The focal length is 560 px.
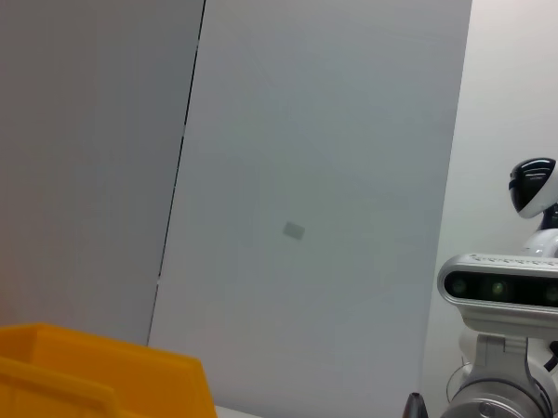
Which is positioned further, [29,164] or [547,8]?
[547,8]

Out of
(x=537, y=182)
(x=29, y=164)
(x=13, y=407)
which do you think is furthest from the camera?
(x=537, y=182)

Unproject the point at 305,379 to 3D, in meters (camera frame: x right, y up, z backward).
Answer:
(0.038, -0.246, -0.816)

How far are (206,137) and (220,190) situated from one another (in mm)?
87

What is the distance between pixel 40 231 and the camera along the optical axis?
1.963 ft

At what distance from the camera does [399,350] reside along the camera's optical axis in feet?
2.61

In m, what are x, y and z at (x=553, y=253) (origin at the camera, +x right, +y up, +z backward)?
(0.851, -0.137, -1.787)

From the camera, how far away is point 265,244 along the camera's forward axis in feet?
2.77

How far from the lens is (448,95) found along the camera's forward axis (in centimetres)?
81.3

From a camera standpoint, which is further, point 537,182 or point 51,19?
point 537,182

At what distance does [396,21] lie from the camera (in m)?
0.83

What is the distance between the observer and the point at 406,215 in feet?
2.65

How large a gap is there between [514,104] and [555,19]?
0.36 metres

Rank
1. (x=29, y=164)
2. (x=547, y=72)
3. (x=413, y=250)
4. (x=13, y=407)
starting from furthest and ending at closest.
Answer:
(x=547, y=72) → (x=413, y=250) → (x=29, y=164) → (x=13, y=407)

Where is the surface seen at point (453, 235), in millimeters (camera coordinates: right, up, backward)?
(690, -105, -2266)

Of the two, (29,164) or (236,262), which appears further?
(236,262)

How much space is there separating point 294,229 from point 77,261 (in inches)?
12.30

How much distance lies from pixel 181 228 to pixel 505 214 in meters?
1.70

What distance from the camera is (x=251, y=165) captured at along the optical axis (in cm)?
85.7

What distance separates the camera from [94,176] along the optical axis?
2.214ft

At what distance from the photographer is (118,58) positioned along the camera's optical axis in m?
0.69

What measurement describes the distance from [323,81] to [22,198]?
0.46m

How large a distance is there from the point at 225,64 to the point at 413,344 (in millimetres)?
499
